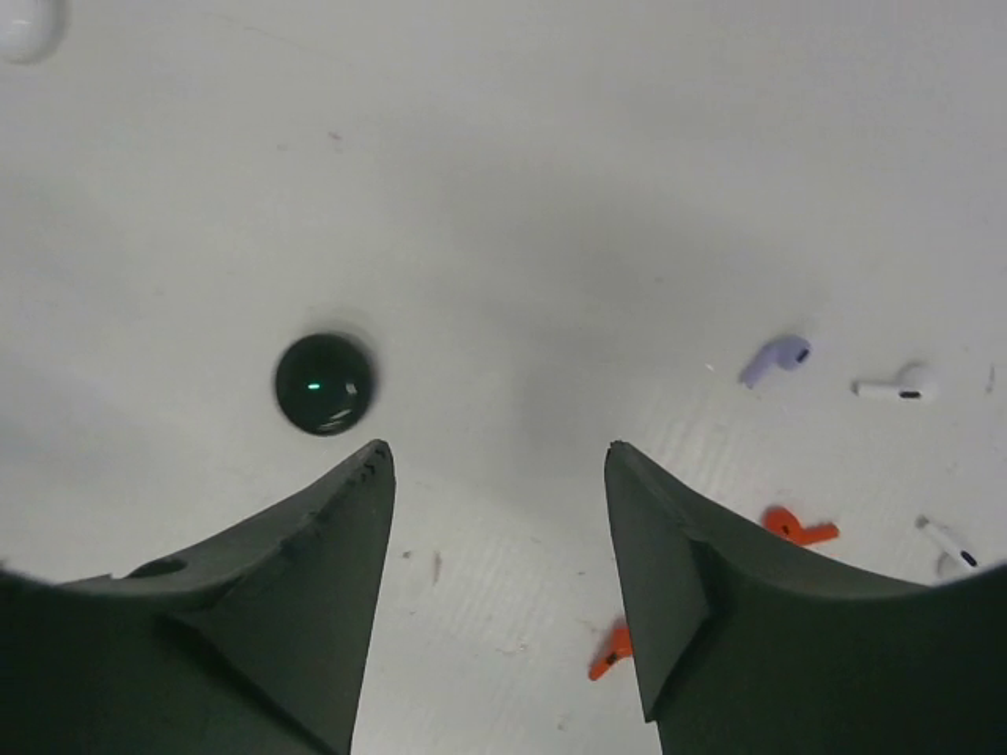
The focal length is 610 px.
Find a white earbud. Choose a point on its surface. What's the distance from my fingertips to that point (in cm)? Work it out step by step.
Where the fingertips would meet: pixel (499, 454), depth ~ 14.9 cm
White earbud: pixel (914, 384), depth ~ 26.9 cm
Ahead = object depth - fingertip depth = 26.9 - 14.9 = 12.0 cm
Right of the fingertips ~ 18.3 cm
Down from the fingertips ~ -1.6 cm
Total distance = sqrt(ahead**2 + right**2 + down**2) = sqrt(12.0**2 + 18.3**2 + (-1.6)**2) = 21.9 cm
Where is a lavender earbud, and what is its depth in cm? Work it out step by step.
Location: (789, 353)
Opposite edges: (741, 373), (809, 343)
Size in pixels = sqrt((809 - 741)**2 + (373 - 343)**2) = 74 px
Physical size ~ 3.2 cm
Depth = focal length * physical size / size in pixels = 610 * 3.2 / 74 = 26.4 cm
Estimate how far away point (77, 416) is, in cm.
32.3
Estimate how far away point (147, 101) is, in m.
0.31
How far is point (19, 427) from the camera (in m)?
0.33
